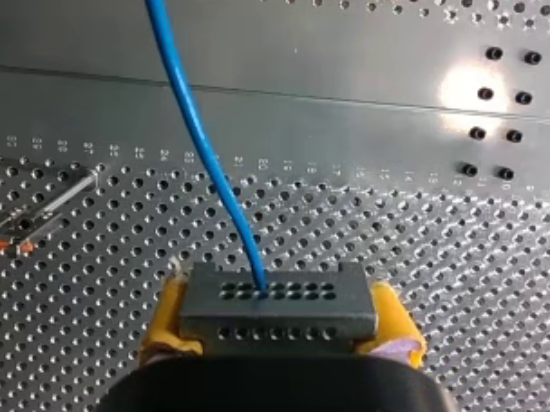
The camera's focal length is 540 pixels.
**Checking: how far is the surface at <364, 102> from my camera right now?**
43.0 centimetres

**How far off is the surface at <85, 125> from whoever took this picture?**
43.1 centimetres

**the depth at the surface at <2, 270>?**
46.3 centimetres

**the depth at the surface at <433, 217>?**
45.7 centimetres

